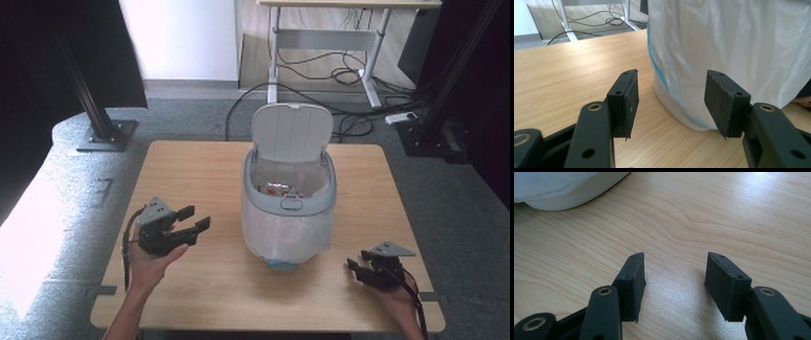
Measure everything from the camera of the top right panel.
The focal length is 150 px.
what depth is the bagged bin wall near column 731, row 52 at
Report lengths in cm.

15.8 cm

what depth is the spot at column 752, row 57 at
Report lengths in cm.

15.4 cm

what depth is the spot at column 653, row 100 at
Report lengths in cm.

33.9 cm

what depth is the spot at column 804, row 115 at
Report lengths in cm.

37.7 cm

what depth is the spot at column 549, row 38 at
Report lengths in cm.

153.1 cm

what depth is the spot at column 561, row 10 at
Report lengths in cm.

155.1 cm

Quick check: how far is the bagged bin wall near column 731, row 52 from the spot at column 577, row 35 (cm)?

187.5 cm

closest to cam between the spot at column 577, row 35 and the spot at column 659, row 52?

the spot at column 659, row 52

